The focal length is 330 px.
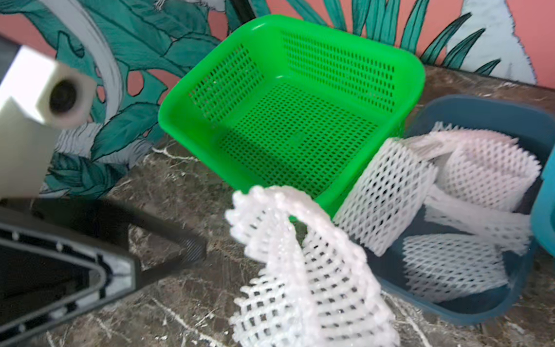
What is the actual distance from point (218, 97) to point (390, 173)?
15.06 inches

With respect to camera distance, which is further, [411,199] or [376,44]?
[376,44]

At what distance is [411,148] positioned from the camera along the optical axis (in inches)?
11.97

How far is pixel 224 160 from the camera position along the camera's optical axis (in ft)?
1.887

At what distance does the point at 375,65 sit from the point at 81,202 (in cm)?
37.3

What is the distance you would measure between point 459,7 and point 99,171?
0.689 meters

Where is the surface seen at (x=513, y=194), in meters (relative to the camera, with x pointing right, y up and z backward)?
(0.208, -0.017, -0.259)

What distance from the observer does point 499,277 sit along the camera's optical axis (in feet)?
0.922

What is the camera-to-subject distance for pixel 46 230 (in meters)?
0.152

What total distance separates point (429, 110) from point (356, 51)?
0.446ft

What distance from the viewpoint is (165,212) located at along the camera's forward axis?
1.869 feet

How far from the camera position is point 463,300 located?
0.302 metres

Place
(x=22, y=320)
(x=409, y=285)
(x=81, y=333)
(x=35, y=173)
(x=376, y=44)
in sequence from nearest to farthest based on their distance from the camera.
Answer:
(x=22, y=320)
(x=35, y=173)
(x=409, y=285)
(x=376, y=44)
(x=81, y=333)

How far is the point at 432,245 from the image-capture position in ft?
1.074

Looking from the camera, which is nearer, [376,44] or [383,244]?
[383,244]

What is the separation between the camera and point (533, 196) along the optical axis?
0.891 feet

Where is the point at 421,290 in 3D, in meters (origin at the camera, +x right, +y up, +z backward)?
(0.153, -0.115, -0.318)

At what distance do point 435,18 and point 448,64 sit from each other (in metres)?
0.072

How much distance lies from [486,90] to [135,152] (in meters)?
0.663

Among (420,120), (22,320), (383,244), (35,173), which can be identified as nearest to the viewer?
(22,320)

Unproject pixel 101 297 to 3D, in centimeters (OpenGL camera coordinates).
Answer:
(-7.4, -5.1, -15.1)

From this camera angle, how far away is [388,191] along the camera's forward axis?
30.3 centimetres
